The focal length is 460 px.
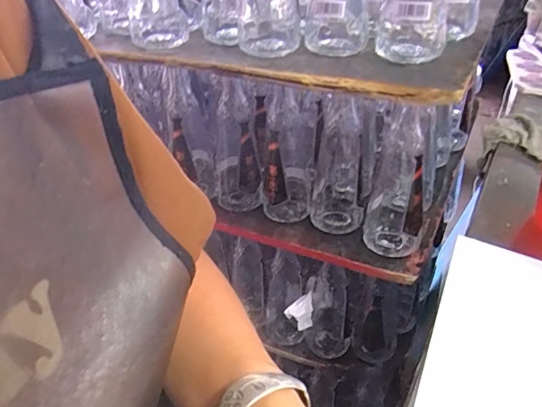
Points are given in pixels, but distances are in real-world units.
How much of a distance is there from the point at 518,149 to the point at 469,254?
27.7 cm

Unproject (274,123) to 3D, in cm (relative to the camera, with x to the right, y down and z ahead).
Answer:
(0.4, -9.8, 56.5)

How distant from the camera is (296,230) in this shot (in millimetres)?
611

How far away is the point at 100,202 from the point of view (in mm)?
216

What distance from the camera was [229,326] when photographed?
28.0 cm

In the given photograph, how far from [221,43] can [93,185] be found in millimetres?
371

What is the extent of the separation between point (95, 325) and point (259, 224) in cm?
42.4

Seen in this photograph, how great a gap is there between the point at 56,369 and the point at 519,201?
57.2 cm

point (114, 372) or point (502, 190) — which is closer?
point (114, 372)

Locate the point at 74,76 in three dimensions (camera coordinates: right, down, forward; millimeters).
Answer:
(-80, -52, 190)

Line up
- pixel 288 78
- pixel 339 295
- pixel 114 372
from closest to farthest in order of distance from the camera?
pixel 114 372, pixel 288 78, pixel 339 295

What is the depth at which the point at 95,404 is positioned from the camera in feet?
0.655

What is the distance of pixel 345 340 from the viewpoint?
0.725 meters

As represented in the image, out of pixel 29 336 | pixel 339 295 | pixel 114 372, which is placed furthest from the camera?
pixel 339 295

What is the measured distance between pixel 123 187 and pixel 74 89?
0.172 feet

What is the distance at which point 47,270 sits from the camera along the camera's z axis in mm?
193

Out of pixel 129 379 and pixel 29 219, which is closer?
pixel 29 219

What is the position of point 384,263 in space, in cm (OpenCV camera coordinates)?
(13.6, 7.2, 55.5)

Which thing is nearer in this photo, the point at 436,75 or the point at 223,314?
the point at 223,314

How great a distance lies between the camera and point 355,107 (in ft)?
1.663

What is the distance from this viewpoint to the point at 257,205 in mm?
652

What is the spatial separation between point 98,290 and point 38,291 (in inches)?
1.12

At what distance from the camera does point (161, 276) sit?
0.779ft
